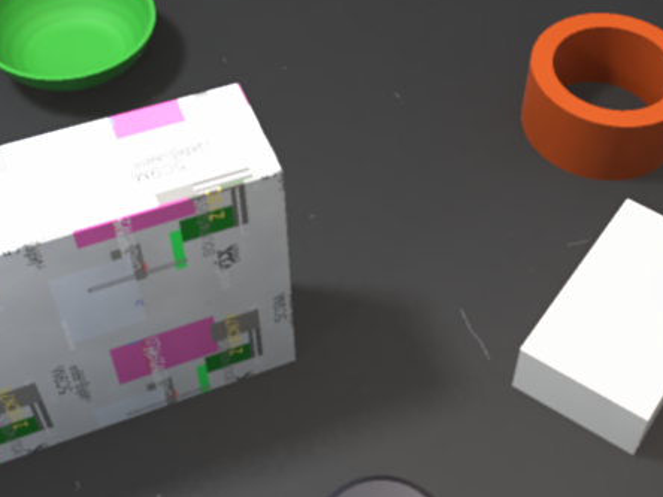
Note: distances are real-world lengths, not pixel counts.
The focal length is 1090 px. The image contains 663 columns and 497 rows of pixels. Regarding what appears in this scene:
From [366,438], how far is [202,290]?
0.121 metres

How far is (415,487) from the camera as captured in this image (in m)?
0.402

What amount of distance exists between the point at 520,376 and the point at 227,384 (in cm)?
15.4

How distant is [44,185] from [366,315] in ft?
0.686

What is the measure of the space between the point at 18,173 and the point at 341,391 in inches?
8.05

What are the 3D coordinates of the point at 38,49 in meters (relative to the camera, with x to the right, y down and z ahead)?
(-0.193, -0.131, 0.738)

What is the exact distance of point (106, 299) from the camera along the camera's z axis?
0.491 metres

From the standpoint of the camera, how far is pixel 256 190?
1.555 ft

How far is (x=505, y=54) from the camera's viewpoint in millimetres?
740

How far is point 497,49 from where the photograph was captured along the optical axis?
74.3 cm

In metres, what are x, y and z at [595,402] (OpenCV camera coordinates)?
(0.132, 0.077, 0.541)

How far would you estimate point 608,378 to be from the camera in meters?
0.538

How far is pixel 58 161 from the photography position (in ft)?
1.557

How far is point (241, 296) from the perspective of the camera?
528 mm

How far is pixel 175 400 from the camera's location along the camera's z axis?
22.64 inches

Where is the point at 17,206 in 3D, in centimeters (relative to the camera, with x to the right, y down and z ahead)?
(-12.8, -1.7, 45.9)
